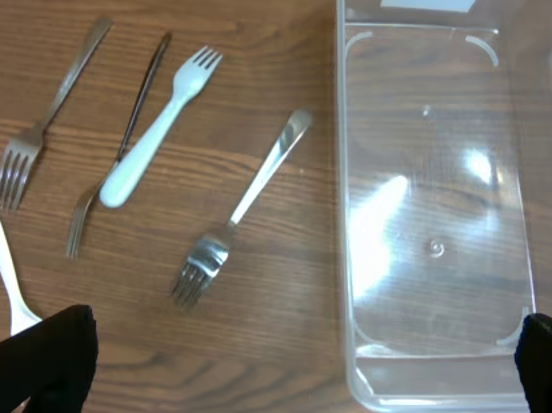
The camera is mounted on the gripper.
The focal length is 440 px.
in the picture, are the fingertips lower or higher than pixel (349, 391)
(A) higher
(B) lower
(A)

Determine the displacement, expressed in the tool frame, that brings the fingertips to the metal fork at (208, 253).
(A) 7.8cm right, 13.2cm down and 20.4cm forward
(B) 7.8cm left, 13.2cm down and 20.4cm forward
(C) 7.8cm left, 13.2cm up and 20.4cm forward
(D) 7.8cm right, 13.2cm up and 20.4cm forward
(B)

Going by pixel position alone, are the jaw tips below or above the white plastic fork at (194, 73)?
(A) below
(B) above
(A)

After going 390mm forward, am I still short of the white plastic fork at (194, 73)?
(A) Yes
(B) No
(B)

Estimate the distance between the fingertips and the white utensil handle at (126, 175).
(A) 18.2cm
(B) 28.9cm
(B)

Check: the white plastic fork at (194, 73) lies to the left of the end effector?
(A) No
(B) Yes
(B)

